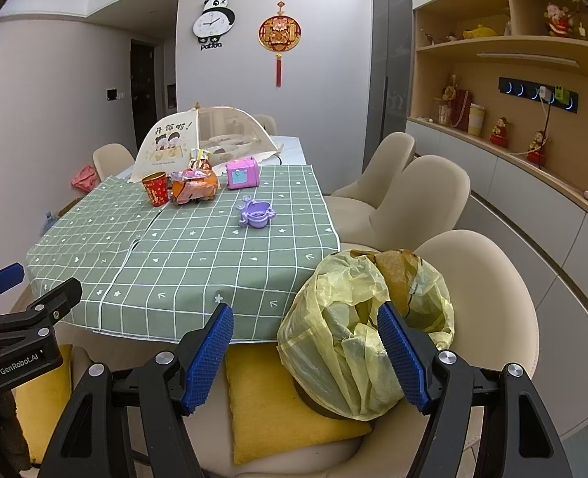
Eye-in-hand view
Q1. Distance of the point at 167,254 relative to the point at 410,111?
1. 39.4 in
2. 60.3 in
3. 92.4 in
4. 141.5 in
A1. 2

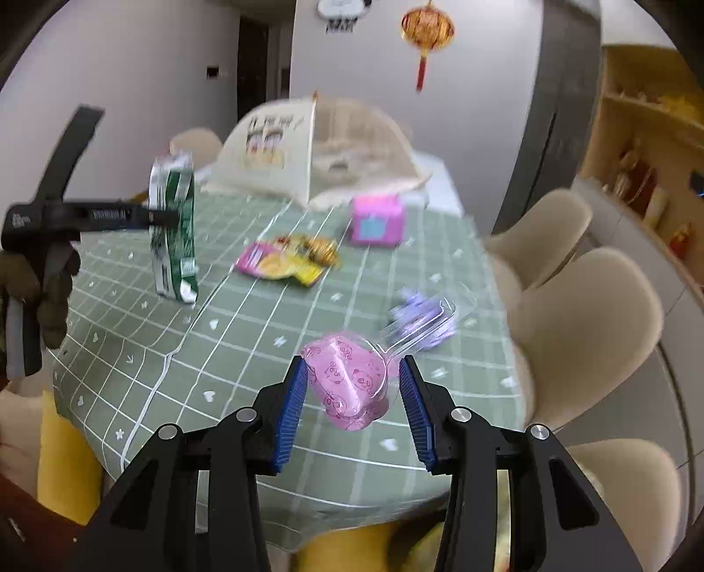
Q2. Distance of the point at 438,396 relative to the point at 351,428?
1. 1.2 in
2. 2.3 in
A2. 2

